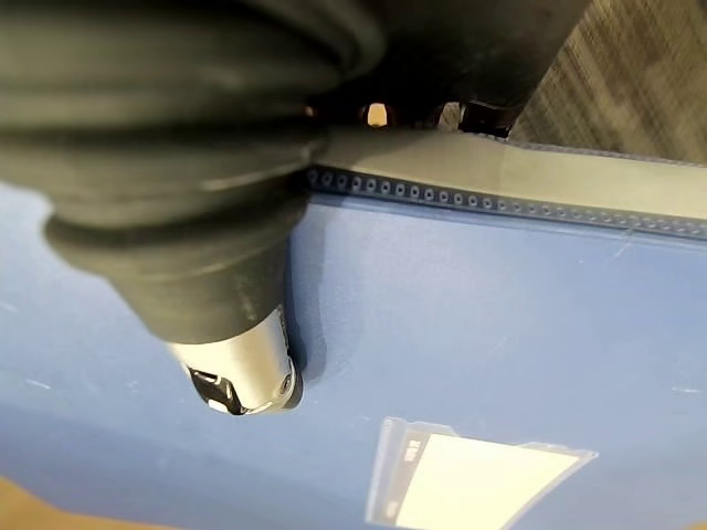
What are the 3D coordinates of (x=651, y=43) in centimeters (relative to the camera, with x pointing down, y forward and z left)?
(-30.4, 43.5, -40.3)

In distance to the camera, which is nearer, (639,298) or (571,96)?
(639,298)

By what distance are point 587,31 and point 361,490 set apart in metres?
0.62

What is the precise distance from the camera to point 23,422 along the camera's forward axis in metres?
0.15

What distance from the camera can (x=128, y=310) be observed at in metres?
0.10

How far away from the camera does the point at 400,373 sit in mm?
115

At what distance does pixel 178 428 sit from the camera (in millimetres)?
153

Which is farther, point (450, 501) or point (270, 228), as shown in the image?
point (450, 501)

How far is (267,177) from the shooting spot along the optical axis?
68mm

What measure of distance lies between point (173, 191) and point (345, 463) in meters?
0.15

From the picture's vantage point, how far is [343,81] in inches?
2.41

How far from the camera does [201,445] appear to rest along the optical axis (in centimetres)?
16.1

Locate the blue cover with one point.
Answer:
[497, 320]

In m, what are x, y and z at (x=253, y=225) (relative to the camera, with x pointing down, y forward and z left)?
(-0.011, 0.066, 0.016)

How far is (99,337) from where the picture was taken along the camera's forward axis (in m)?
0.11

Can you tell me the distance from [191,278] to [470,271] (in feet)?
0.22

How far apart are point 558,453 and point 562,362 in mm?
59

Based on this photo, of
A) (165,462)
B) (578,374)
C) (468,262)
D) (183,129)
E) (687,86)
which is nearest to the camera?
(183,129)
